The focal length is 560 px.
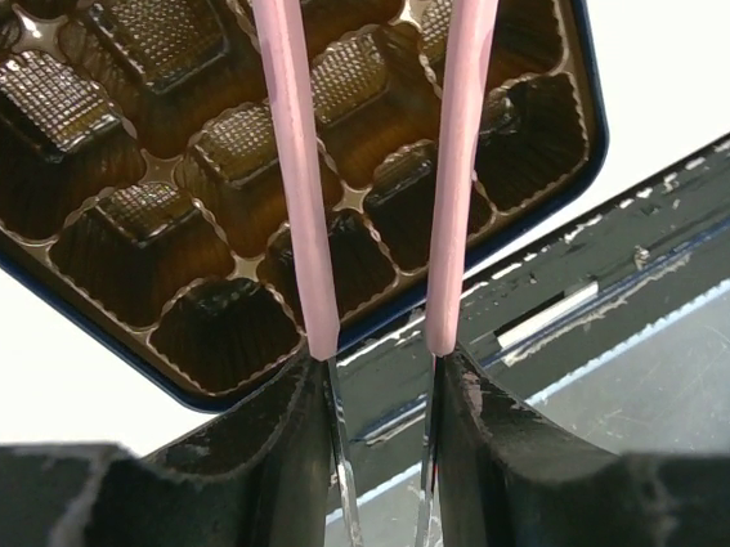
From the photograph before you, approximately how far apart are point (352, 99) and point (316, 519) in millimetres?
161

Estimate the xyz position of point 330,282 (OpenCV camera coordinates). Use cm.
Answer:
(-0.7, 0.2, 11.2)

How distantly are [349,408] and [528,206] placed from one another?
16.5cm

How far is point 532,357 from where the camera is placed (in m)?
0.34

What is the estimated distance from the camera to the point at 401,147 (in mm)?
191

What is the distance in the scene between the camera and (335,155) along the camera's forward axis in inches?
7.85

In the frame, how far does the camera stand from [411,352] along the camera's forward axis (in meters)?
0.31

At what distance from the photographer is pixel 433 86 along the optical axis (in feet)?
0.59

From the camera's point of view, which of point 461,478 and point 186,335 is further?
point 186,335

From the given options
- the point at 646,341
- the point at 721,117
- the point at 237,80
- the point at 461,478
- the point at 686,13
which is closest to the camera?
the point at 461,478

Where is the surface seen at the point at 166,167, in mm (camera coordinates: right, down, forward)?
(-56, -30, 159)

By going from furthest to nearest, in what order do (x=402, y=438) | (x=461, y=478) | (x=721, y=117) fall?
1. (x=402, y=438)
2. (x=721, y=117)
3. (x=461, y=478)

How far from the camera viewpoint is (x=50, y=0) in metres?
0.14

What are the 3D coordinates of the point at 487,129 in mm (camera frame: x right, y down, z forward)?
(52, -61, 234)

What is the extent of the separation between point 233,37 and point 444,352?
0.13 m

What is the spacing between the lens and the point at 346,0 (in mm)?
172

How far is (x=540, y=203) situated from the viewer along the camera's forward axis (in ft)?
0.69

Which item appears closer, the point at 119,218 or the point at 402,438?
the point at 119,218

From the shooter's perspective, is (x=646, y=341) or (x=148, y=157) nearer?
(x=148, y=157)

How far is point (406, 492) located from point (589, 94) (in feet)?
0.95

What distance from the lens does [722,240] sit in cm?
34.3

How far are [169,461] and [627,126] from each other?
10.86 inches

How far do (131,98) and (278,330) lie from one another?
9.7 centimetres
